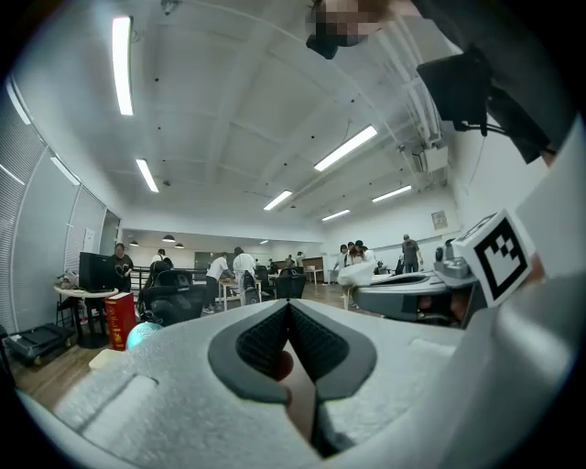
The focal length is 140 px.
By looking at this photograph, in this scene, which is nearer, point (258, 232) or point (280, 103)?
point (280, 103)

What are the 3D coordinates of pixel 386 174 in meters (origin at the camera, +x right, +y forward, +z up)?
(3.047, 3.630, 1.822)

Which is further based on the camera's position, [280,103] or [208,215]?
[208,215]

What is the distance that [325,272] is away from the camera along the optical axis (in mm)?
6254

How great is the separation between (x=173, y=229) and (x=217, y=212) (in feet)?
5.315

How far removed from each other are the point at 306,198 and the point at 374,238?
10.645 feet

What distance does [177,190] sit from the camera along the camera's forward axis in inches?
151.78

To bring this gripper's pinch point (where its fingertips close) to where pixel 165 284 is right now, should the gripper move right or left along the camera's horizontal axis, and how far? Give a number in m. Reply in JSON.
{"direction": "left", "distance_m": 0.902}

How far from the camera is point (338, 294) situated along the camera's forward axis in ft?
14.674

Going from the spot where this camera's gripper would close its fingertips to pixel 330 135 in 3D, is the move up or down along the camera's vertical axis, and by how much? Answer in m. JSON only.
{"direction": "up", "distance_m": 2.180}

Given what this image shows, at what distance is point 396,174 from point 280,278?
465.0 centimetres

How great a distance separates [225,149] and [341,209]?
491.4cm

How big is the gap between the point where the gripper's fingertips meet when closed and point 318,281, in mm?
6911

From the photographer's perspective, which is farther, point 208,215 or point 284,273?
point 208,215

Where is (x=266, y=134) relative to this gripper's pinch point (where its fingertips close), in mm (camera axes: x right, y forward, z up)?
(-500, 2504, 2191)

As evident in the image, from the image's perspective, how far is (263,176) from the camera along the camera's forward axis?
3965 millimetres

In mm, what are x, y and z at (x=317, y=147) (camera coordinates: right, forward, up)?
(653, 2933, 2024)

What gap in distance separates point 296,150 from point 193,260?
245.50 inches

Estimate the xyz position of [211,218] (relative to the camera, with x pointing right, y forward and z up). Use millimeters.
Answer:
(-2780, 4506, 498)

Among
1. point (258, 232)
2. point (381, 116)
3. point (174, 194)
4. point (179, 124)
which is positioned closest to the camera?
point (381, 116)

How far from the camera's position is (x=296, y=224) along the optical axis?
255.56 inches

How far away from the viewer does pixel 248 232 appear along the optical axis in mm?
5238

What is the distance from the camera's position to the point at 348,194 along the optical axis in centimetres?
491.1

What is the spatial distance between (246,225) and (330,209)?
11.898ft

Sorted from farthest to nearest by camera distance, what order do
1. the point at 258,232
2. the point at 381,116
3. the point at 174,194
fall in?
the point at 258,232 > the point at 174,194 > the point at 381,116

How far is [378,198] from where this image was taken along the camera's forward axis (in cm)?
385.6

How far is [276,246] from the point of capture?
6352mm
